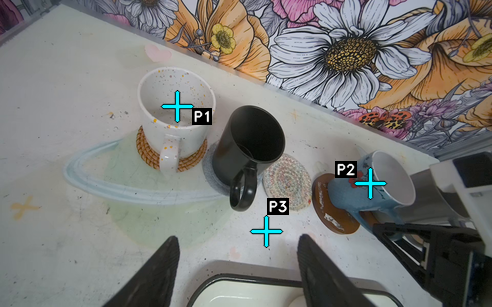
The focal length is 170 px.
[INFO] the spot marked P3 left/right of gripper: right
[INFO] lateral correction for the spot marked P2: right
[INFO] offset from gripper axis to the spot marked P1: left 3.8 inches, up 0.7 inches
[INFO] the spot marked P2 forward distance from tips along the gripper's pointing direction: 5.5 inches
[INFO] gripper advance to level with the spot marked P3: 5.0 inches
